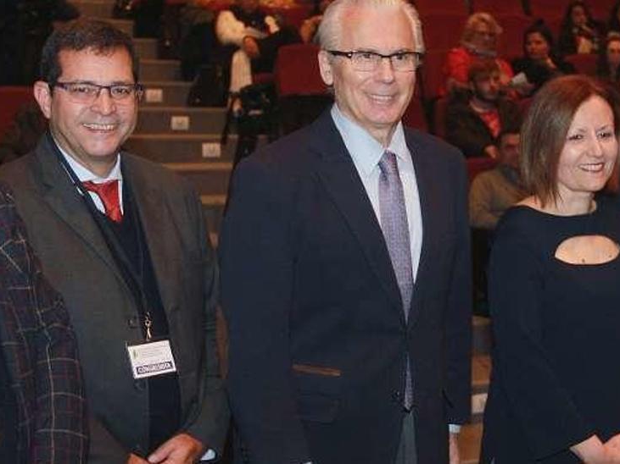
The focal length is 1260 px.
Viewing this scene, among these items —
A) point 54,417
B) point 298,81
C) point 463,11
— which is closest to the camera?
point 54,417

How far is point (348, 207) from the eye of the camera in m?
2.47

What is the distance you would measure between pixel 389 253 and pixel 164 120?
563 centimetres

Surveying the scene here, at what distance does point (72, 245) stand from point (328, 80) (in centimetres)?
61

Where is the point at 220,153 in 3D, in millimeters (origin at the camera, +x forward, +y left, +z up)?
(7706, 549, 480)

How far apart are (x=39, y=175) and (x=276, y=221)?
1.68 ft

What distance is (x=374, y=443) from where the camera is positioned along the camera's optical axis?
248 centimetres

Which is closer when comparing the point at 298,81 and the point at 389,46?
the point at 389,46

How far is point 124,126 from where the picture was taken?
101 inches

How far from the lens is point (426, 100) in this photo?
26.6 ft

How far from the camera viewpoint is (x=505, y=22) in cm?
992

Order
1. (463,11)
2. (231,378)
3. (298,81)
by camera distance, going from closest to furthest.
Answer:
(231,378)
(298,81)
(463,11)

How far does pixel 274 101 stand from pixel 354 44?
5111mm

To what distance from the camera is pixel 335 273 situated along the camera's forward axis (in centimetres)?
246

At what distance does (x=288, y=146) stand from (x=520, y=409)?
2.56 ft

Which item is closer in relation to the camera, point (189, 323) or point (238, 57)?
point (189, 323)

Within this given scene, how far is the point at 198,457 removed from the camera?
2609 mm

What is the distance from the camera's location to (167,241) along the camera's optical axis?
2.61m

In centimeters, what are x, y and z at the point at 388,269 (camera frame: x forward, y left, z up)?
(247, -16, -7)

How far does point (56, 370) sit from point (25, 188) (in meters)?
0.54

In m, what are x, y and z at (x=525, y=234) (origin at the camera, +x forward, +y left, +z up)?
(2.73, -0.47, 0.00)

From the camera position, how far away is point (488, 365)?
18.0ft
